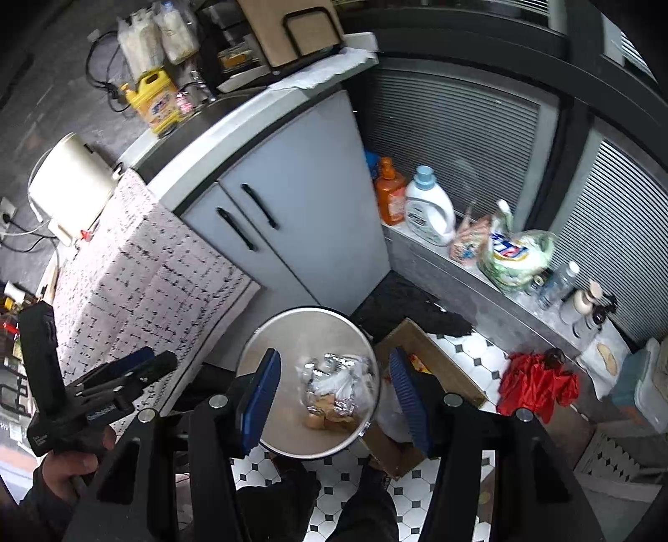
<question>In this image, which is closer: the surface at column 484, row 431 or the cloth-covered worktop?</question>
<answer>surface at column 484, row 431</answer>
